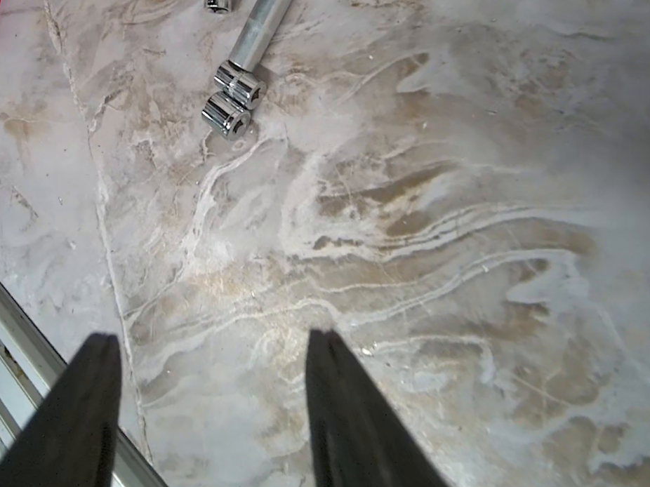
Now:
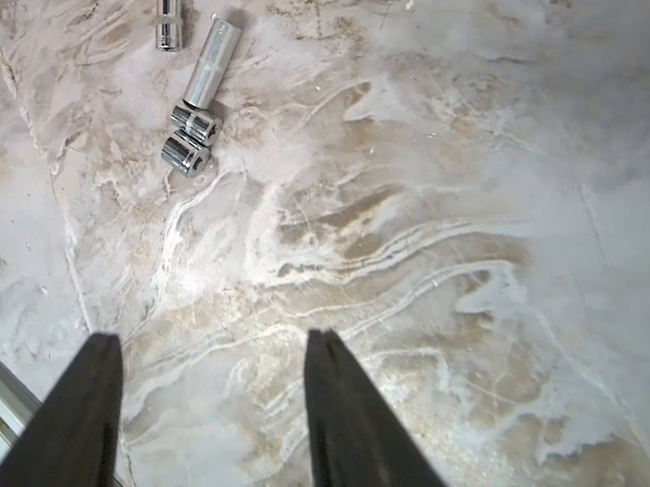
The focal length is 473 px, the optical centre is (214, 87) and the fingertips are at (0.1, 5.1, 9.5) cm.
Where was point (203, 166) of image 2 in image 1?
[243, 131]
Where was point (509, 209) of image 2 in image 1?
[575, 195]
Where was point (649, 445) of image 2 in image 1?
out of view
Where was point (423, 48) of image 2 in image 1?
[490, 20]
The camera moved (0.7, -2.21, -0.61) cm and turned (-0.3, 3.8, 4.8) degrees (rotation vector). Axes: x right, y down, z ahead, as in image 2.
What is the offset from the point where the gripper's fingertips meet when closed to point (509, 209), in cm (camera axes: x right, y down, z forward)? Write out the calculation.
Same point in image 1: (575, 195)
Lens distortion: small
Corrected for the turn = (575, 195) rotated by (0.3, -3.8, -4.8) degrees = (535, 160)
Shift in y = 160 - 209 = -49 px
Pixels from centre = 160 - 87 = 73 px
Depth = (focal length * move down - pixels from centre * move ahead) / shift = (473 * (-2.21) - 73 * (-0.61)) / (-49) = (-1045.33 - (-44.53)) / (-49) = -1000.8 / (-49) = 20.4 cm
Right of the camera ≈ 12.8 cm
Down from the camera ≈ 5.0 cm
Offset = (right, down, depth) - fingertips = (12.8, 5.0, 20.4) - (0.1, 5.1, 9.5) = (12.7, -0.1, 10.9) cm
Between the fingers? no
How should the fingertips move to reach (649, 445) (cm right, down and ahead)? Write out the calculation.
Same point in image 1: out of view, so can't triangulate
Depth ≈ 18.2 cm
Right of the camera ≈ 16.8 cm
Down from the camera ≈ 12.9 cm
Offset = (right, down, depth) - fingertips = (16.8, 12.9, 18.2) - (0.1, 5.1, 9.5) = (16.7, 7.8, 8.7) cm
Between the fingers? no
